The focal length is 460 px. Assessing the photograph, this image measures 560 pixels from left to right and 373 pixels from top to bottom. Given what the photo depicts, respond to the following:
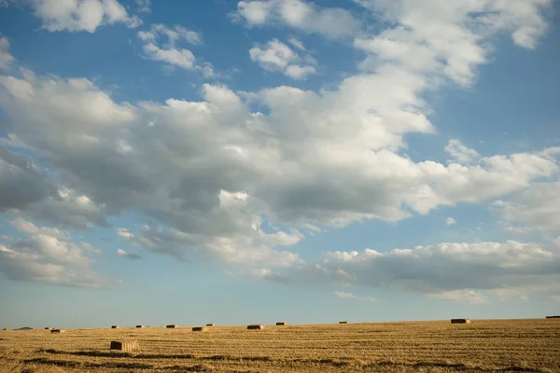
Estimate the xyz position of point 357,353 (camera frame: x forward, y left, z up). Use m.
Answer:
(24.98, -4.25, -9.14)

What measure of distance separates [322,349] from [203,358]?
730cm

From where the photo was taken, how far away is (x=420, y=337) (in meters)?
32.5

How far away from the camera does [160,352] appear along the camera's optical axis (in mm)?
28672

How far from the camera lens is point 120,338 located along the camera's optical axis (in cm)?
3953

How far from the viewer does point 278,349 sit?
1105 inches

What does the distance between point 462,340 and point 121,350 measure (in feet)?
71.7

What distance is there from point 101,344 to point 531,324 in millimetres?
35086

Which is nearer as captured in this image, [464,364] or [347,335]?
[464,364]

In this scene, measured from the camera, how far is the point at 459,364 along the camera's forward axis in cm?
2031

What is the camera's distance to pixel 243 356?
81.5 feet

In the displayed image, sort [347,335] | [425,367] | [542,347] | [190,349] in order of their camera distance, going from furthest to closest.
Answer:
[347,335]
[190,349]
[542,347]
[425,367]

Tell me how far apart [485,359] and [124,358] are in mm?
19582

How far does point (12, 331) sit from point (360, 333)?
53.5m

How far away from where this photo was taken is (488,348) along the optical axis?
993 inches

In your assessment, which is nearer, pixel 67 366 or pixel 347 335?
pixel 67 366

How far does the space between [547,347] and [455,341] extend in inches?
221

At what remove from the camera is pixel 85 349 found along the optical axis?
32219mm

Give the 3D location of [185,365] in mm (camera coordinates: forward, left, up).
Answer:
(22875, 4733, -8929)

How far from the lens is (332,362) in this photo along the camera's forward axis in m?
22.0

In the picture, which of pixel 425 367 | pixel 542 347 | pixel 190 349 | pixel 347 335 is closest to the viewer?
pixel 425 367

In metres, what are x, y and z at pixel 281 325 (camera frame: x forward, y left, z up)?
(53.50, -0.16, -16.30)

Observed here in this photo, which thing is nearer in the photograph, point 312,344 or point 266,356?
point 266,356
